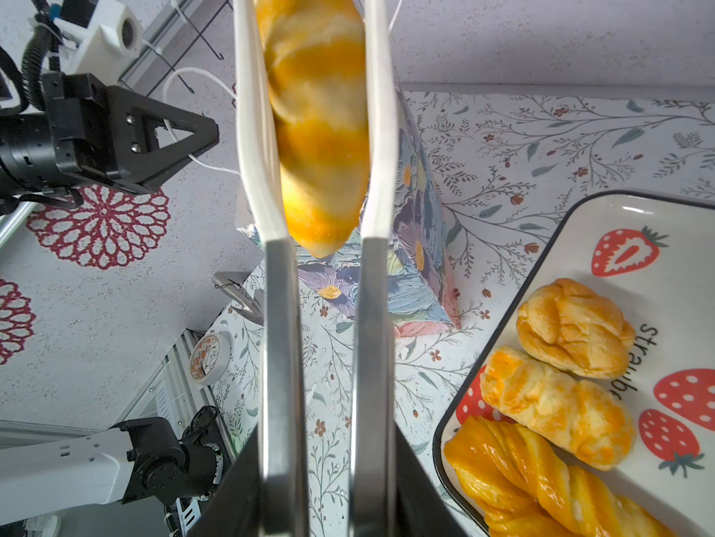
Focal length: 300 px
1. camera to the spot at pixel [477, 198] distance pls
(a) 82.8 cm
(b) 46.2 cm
(b) 46.2 cm
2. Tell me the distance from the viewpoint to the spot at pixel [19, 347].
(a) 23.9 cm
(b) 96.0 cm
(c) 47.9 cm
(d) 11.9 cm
(c) 47.9 cm
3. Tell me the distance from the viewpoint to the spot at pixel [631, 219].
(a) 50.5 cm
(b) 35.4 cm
(b) 35.4 cm
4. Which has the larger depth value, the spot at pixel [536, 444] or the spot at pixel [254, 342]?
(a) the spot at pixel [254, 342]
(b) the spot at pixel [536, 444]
(a) the spot at pixel [254, 342]
